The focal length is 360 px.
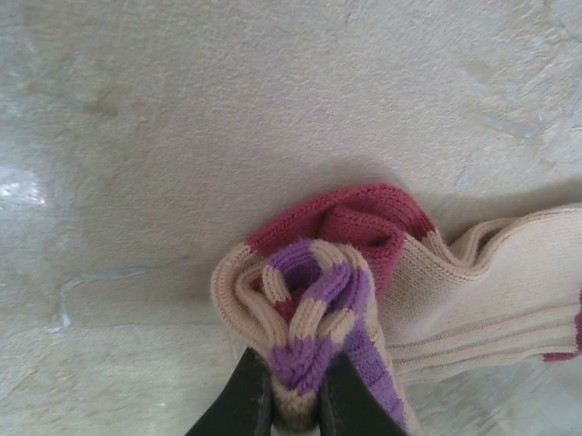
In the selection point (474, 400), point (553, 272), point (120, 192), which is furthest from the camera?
point (474, 400)

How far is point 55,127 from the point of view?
69 mm

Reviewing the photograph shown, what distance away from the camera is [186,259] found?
0.306 ft

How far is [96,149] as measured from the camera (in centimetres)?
7.3

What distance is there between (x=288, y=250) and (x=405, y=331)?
58 millimetres

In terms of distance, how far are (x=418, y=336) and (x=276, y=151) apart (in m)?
0.08

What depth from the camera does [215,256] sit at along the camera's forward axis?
0.10 metres

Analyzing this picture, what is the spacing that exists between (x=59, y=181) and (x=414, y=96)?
0.09 meters

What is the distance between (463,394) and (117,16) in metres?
0.22

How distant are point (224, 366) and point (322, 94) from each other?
90 mm

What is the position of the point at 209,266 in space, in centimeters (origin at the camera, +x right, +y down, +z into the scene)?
(-2.1, 1.4, 9.6)

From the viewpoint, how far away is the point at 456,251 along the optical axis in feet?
0.39

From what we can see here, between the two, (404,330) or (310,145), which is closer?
(310,145)

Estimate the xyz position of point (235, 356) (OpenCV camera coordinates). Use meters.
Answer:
(-0.017, 0.046, 0.116)

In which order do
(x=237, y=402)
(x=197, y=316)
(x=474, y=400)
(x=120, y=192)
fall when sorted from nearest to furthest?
(x=237, y=402)
(x=120, y=192)
(x=197, y=316)
(x=474, y=400)

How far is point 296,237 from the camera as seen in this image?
9.6 centimetres

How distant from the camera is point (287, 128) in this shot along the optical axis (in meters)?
0.09

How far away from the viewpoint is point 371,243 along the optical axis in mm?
96

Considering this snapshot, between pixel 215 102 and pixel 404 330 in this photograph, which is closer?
pixel 215 102

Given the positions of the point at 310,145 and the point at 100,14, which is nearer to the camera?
the point at 100,14

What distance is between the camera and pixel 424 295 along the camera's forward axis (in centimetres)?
10.7

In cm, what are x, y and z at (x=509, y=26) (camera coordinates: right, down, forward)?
(5.8, -5.0, 9.2)

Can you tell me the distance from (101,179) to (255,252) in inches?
1.59
